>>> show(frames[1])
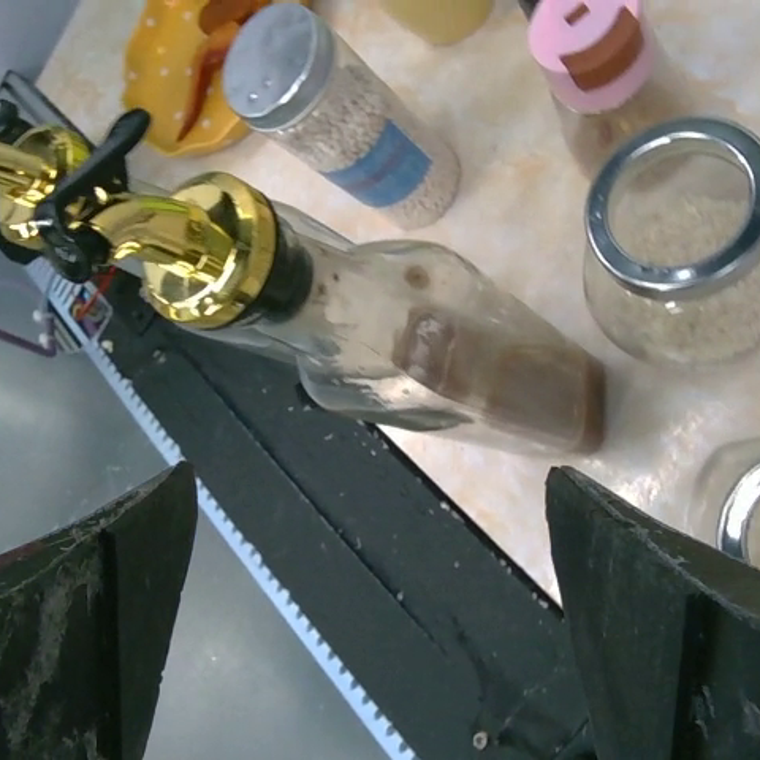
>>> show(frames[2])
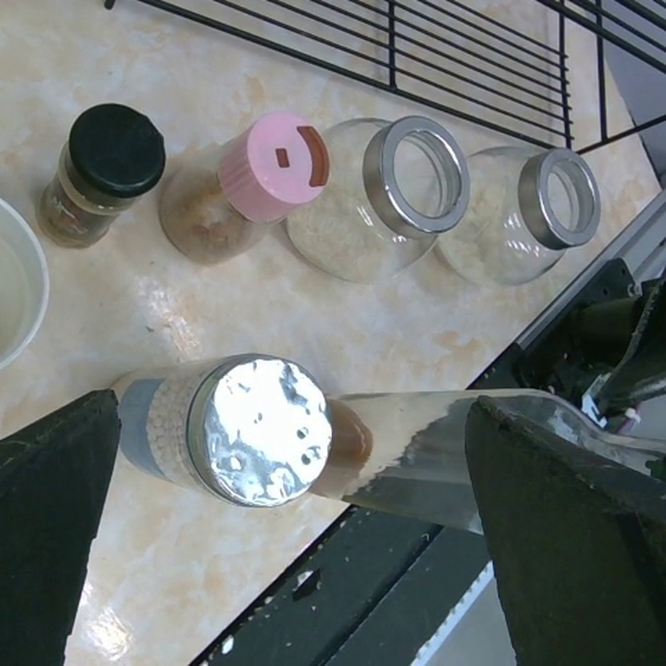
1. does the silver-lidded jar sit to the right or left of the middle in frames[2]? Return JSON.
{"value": "left"}
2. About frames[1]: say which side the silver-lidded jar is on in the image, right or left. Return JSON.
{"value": "right"}
